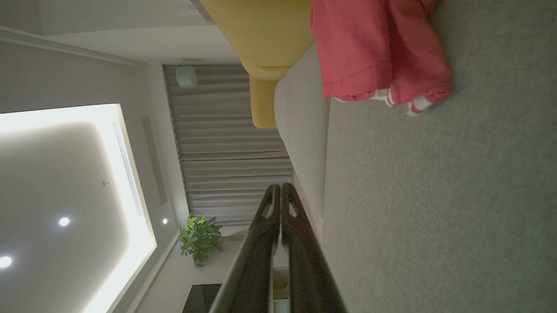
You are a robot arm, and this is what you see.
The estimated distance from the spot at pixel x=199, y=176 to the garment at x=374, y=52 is 4.13 m.
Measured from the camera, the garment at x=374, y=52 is 0.14 m away.
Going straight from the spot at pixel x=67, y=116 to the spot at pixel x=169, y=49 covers 1.26 m.
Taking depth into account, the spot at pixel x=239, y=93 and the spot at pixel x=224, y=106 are 0.34 m apart.
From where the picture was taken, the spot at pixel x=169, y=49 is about 2.29 m away.
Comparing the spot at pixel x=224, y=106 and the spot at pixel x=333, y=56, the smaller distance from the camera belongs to the spot at pixel x=333, y=56.
